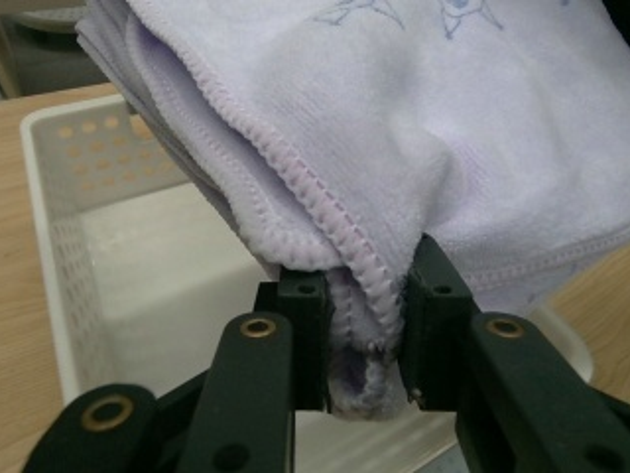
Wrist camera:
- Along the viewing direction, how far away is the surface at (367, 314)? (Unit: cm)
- The surface at (367, 314) sits about 9.1 cm away.
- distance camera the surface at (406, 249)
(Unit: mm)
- Maybe 91 mm.
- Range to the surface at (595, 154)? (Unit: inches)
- Maybe 5.1 in.
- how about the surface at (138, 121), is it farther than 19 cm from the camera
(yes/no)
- yes
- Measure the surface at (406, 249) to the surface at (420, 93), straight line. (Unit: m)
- Just about 0.051 m.
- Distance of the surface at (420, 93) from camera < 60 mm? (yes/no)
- no
